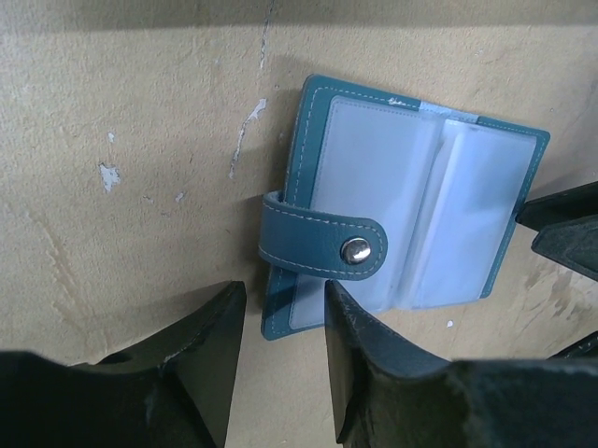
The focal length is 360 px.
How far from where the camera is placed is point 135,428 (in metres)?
0.054

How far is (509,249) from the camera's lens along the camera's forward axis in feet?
0.764

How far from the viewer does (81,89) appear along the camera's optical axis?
10.3 centimetres

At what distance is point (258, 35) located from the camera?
119mm

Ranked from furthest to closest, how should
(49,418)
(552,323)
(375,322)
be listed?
1. (552,323)
2. (375,322)
3. (49,418)

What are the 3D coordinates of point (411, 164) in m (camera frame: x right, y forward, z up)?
(0.046, 0.154, 0.026)

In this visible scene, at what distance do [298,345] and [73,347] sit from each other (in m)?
0.096

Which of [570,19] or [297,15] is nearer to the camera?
[297,15]

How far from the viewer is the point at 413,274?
0.181m

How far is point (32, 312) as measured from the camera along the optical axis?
0.119 metres

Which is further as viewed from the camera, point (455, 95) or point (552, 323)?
point (552, 323)

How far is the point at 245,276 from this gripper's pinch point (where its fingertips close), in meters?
0.017

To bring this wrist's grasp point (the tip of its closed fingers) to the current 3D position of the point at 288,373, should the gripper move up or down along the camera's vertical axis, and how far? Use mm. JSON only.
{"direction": "down", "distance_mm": 49}

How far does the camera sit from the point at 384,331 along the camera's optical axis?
0.091 meters

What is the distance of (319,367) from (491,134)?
14.4 cm

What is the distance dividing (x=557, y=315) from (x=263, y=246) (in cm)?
29.6

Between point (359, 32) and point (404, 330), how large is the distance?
161 mm

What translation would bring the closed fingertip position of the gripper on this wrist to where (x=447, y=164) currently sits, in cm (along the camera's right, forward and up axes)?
(7.3, 1.6, 5.3)

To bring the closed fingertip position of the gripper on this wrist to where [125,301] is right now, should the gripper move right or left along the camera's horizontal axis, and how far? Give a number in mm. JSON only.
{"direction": "left", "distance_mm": 57}

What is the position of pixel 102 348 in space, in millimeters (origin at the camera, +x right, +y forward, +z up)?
(-75, 134, -45)

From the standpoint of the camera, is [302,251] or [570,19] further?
[570,19]

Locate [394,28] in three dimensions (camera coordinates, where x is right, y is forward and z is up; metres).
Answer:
(0.035, 0.140, 0.077)

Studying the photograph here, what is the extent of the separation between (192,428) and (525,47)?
8.23 inches

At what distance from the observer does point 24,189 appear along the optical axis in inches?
4.16

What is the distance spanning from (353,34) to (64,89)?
0.097m

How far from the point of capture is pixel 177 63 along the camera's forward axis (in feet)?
0.365

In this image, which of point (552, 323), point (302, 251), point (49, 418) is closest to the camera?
point (49, 418)
